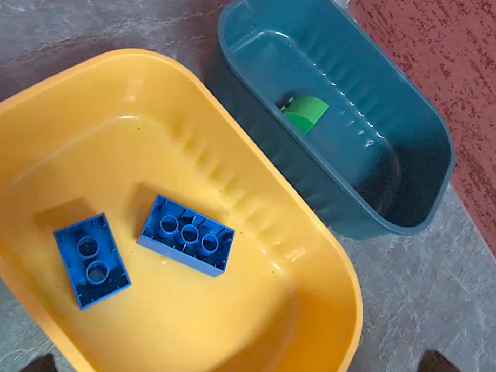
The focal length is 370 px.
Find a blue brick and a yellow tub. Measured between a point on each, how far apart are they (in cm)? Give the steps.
Blue brick: pixel (181, 234), depth ≈ 25.7 cm
Yellow tub: pixel (213, 363), depth ≈ 25.4 cm
Offset in the image plane ≈ 8.6 cm
Depth offset = 25.7 − 25.4 = 0.3 cm
Distance = √(offset in the image plane² + depth offset²) = √(8.6² + 0.3²) = 8.6 cm
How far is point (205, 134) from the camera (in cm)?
28.4
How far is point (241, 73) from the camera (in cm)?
28.5
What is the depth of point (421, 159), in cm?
38.4
